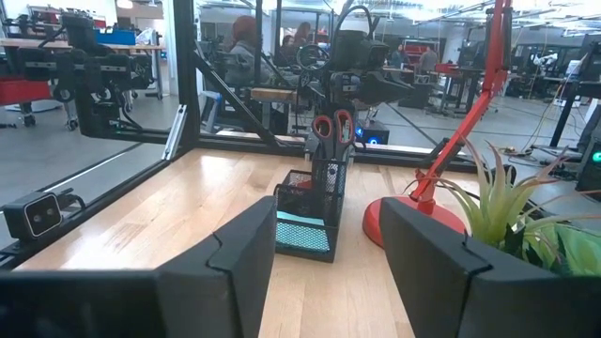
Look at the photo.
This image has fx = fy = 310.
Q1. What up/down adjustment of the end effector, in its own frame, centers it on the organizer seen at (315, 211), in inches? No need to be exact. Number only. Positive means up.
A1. -7

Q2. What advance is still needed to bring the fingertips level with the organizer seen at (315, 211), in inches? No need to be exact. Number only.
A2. 13

